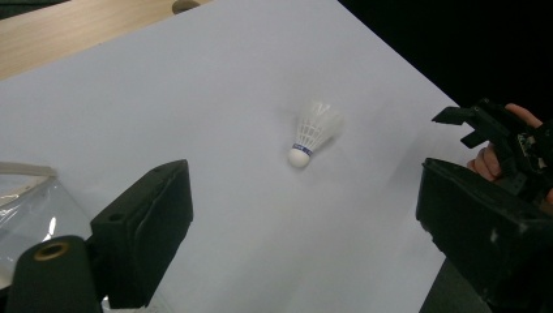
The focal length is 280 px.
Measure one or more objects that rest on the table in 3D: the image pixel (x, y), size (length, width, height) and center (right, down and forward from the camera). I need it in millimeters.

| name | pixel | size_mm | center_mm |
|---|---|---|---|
| white shuttlecock | [318, 123] | [75, 46, 53] | [39, -26, 350] |

